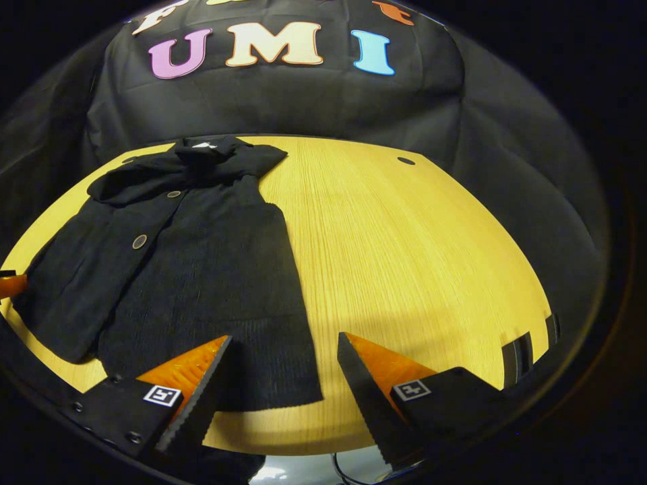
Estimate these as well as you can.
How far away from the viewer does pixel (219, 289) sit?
Approx. 171 mm.
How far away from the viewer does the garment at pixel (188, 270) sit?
Approx. 179 mm.
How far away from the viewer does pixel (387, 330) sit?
Approx. 171 mm.
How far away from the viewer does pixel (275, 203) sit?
Approx. 300 mm.
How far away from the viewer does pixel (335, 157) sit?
Approx. 495 mm.
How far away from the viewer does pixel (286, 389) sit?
Approx. 117 mm.
